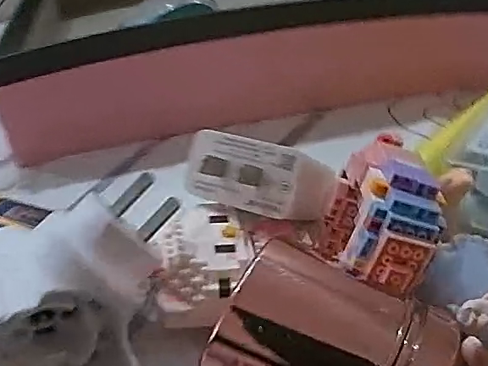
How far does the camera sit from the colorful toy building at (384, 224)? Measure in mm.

133 mm.

